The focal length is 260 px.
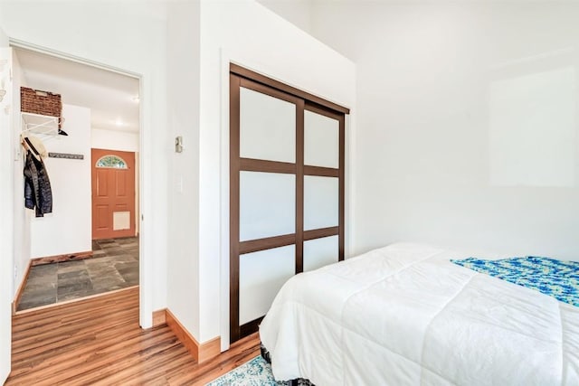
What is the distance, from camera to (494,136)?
2.14 meters

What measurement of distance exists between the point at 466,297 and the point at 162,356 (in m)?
1.91

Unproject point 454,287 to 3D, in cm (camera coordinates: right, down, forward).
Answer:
(83, 48, 133)

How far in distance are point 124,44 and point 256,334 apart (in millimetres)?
2552

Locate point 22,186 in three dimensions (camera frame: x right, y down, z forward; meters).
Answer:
(-3.21, -0.08, 3.15)

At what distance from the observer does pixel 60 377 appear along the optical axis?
5.27 feet

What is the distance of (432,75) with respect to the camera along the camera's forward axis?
248 cm

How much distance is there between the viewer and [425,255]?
194 cm

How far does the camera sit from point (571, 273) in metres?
1.57

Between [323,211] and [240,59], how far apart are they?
5.32 ft

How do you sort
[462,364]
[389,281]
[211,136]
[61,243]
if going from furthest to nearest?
[61,243] → [211,136] → [389,281] → [462,364]

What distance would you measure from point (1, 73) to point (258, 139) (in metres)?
1.52

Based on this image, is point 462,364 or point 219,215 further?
point 219,215

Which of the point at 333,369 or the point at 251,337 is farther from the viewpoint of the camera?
the point at 251,337

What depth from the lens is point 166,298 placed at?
229cm

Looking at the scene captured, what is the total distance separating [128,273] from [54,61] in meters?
2.62

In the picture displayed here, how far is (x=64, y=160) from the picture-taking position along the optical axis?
14.1 ft

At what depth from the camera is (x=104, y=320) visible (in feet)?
7.56

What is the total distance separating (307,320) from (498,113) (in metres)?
2.21

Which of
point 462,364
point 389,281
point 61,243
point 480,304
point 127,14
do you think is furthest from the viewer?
point 61,243

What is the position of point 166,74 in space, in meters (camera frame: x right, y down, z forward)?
(-1.06, -1.02, 2.27)

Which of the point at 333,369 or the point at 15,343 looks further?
the point at 15,343

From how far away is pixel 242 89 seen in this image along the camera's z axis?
199 centimetres
